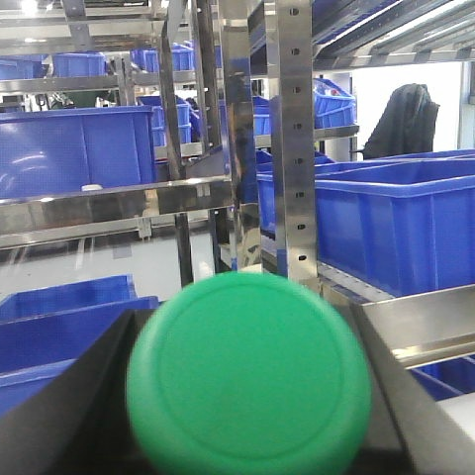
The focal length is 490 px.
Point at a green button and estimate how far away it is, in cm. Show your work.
Pixel: (249, 380)
Opposite edges: (128, 373), (367, 373)
Span in the image = 367 − 128 = 239 px
Actual span ≈ 3.7 cm
Distance = focal length × actual span ÷ span in the image = 490 × 3.7 ÷ 239 = 7.6 cm
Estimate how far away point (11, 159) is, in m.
0.939
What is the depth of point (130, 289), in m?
1.335
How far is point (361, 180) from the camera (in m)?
1.102
